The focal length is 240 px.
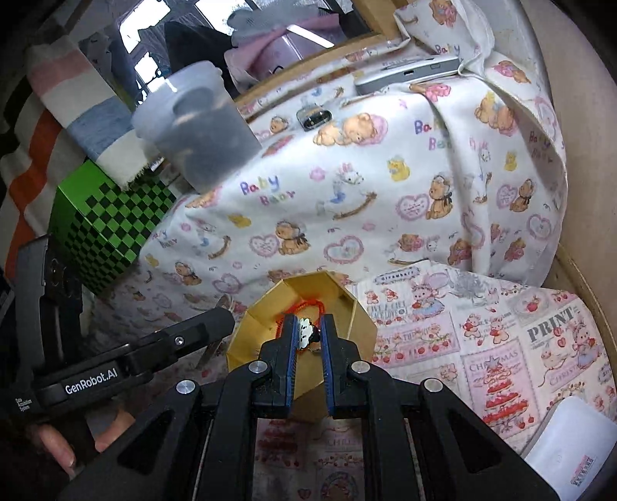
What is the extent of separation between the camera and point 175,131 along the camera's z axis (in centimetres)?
15.2

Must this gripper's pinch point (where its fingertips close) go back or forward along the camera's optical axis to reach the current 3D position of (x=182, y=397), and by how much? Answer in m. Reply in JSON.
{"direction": "back", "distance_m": 0.070}

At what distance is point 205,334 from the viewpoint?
12.4cm

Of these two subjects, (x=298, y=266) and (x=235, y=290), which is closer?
(x=298, y=266)

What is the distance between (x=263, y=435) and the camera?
15.9 cm

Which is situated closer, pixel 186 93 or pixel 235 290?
pixel 186 93

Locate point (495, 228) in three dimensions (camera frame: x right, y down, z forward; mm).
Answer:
(179, -30, 174)

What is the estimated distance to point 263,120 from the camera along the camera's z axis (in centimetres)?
22.8

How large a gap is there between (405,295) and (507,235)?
5.23 inches

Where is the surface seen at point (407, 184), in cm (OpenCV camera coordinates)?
(7.2, -5.5, 15.6)

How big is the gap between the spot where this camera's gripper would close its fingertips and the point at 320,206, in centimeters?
9.0

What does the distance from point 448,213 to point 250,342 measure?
0.715 ft

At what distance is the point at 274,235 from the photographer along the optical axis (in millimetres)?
205

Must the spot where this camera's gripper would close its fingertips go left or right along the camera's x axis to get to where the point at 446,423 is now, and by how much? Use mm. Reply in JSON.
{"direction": "right", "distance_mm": 39}

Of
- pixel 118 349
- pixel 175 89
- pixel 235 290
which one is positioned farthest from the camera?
pixel 235 290

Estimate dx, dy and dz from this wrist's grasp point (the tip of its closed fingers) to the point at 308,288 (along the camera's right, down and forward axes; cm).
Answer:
(-0.2, -0.9, 9.8)

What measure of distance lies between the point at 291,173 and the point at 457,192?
0.13 m

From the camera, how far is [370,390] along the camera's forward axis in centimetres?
6.6

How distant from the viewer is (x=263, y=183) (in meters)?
0.16

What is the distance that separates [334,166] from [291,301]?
0.468 feet

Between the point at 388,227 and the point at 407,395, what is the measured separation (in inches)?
5.74

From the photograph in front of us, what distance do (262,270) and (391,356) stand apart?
14.5 centimetres

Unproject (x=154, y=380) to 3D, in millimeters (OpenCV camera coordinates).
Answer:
(-239, 186, 273)

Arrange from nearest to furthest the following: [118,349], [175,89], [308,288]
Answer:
[118,349] → [175,89] → [308,288]

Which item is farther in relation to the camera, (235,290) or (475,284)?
(235,290)

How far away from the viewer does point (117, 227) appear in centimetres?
20.0

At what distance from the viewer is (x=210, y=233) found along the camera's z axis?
8.11 inches
